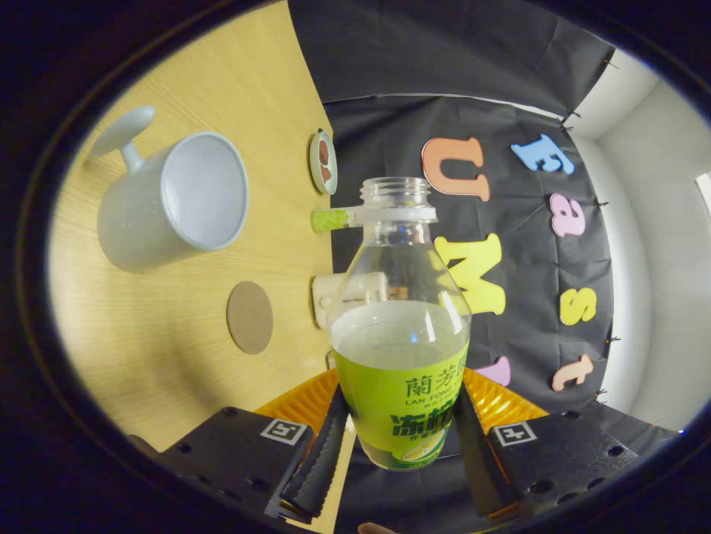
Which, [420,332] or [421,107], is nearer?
[420,332]

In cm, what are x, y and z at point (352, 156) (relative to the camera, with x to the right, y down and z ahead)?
(-3.2, -47.0, 80.2)

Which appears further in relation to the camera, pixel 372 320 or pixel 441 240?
pixel 441 240

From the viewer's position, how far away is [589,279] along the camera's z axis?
657 mm

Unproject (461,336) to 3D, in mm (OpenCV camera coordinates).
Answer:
(41, 32, 84)

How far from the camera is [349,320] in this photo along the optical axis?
91mm

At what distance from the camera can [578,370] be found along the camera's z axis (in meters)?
0.62

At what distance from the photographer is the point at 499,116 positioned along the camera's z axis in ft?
2.47

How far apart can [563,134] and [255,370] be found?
64.25 inches

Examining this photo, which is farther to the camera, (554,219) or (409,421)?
(554,219)

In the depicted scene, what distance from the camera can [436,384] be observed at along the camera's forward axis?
8.1 centimetres

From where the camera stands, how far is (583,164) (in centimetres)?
68.0

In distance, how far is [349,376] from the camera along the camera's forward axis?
3.64 inches

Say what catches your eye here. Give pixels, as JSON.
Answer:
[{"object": "desk", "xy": [146, 356]}, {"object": "cup", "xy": [172, 200]}]

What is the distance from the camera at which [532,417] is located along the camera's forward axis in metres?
0.06

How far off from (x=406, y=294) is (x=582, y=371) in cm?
128.7

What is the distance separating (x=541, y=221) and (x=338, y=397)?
100.7cm

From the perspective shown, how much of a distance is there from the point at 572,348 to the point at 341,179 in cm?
125.8
